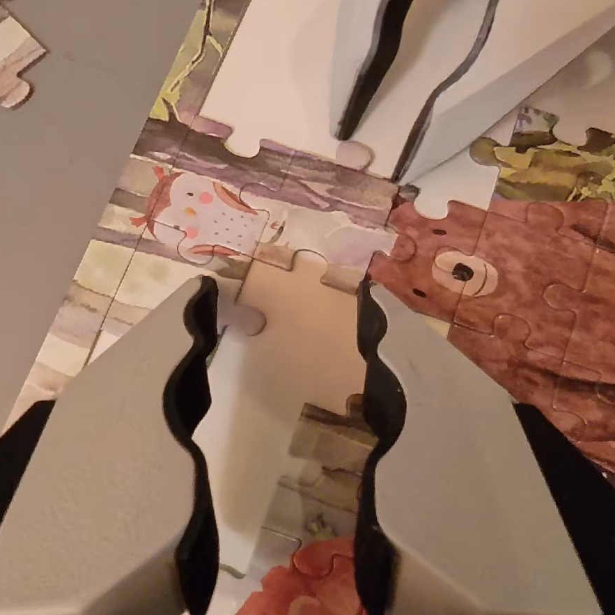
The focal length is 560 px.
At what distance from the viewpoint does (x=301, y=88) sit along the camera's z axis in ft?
0.562

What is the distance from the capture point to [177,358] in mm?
103

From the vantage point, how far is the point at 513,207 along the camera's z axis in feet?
0.539

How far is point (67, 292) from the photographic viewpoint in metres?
0.155

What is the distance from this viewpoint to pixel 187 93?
0.558ft

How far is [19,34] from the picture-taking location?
0.566 ft
